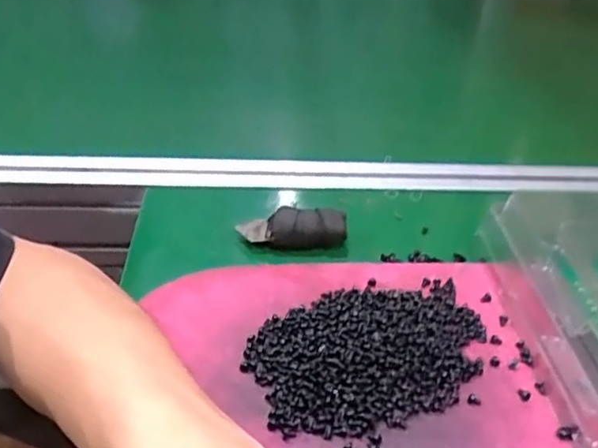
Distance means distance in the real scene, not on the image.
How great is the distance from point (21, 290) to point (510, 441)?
0.807ft

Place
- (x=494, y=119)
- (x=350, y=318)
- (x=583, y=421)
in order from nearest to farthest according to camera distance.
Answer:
1. (x=583, y=421)
2. (x=350, y=318)
3. (x=494, y=119)

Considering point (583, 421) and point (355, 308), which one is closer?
point (583, 421)

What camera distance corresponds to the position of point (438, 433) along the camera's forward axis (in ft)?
0.95

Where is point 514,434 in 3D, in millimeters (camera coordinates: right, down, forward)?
(104, 101, 292)

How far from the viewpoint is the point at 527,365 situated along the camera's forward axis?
32.4cm

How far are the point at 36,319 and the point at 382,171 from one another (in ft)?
1.01

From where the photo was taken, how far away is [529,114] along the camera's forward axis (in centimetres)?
74.3

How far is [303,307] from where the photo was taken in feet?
1.14

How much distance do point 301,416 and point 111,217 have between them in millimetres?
265

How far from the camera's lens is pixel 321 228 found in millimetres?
406

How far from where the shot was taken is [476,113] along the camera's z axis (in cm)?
76.5

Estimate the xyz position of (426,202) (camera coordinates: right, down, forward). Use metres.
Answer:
(0.096, -0.016, 0.461)

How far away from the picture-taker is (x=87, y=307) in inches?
10.36

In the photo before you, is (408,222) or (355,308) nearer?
(355,308)

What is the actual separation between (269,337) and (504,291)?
14.5cm

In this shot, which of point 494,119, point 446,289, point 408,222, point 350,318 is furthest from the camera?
point 494,119

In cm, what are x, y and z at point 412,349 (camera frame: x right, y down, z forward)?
(5.9, 6.5, 31.5)

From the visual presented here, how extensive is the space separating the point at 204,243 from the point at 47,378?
0.18 metres

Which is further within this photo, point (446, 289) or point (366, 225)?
point (366, 225)

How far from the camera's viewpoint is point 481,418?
0.976 feet

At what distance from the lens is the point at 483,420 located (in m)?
0.30

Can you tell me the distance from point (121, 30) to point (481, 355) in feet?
3.64
